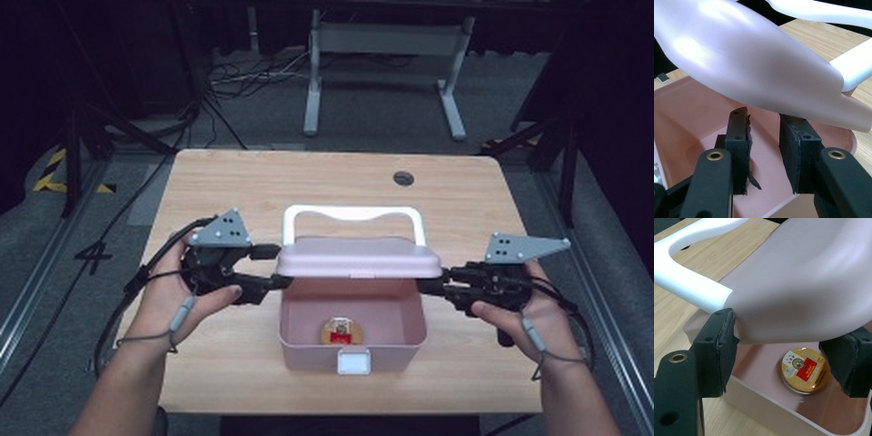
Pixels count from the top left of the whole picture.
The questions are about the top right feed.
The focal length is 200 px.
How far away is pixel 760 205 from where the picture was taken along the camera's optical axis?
0.255 m

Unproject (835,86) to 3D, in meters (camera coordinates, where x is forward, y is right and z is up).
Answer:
(0.087, 0.031, 0.010)

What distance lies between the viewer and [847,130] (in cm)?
17.8

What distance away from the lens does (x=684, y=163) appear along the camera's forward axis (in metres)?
0.288

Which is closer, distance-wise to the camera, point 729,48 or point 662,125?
point 729,48

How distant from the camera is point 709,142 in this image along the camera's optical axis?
33.7 cm

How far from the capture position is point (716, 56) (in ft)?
0.216

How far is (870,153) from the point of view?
0.297m

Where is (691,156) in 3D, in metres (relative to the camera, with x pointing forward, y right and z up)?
(0.317, -0.118, -0.079)

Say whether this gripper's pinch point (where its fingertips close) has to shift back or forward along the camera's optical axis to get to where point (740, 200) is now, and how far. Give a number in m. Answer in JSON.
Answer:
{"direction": "forward", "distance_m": 0.150}

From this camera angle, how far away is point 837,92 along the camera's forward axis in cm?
8.9

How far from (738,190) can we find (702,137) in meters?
0.282

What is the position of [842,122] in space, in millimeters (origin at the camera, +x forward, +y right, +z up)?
(101, 39, -7)

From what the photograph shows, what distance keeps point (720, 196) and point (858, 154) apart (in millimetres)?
291

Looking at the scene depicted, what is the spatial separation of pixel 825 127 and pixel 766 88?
0.150m

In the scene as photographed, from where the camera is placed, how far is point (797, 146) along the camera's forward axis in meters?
0.076

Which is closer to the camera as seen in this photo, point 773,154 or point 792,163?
point 792,163

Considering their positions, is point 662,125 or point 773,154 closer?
point 662,125

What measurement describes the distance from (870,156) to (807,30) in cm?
44.2

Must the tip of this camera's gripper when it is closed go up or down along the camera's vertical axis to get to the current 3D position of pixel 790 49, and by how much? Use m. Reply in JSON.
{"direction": "up", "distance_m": 0.030}

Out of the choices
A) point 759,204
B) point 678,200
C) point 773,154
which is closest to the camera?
point 678,200

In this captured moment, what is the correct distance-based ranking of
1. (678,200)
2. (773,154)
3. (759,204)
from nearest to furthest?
1. (678,200)
2. (759,204)
3. (773,154)

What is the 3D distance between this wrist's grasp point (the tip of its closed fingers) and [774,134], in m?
0.220

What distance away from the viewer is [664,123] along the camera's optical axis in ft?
0.894

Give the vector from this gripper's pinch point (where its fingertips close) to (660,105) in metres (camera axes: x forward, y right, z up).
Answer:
(0.149, -0.143, 0.013)

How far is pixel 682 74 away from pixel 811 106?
0.494m

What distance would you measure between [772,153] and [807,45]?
35.5 centimetres
